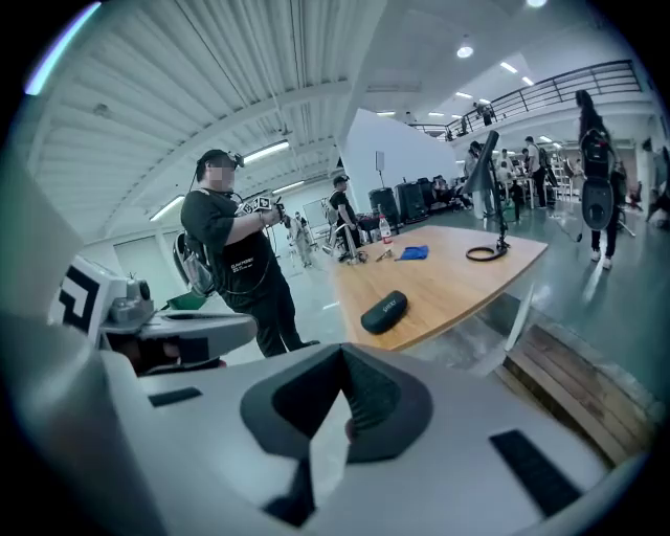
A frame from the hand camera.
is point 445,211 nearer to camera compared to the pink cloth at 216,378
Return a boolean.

Not visible

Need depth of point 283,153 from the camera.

319 centimeters

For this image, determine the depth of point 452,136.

413 centimeters

